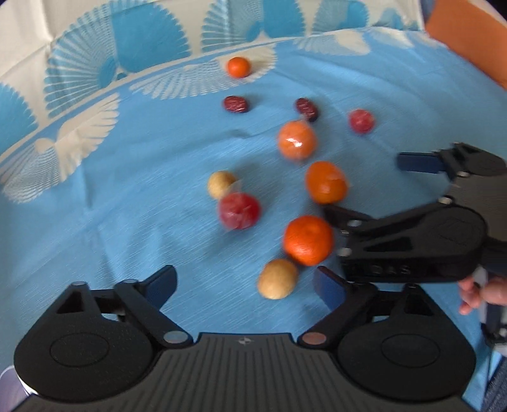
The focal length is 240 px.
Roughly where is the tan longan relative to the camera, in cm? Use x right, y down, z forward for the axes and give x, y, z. (2.0, 4.3, 14.5)
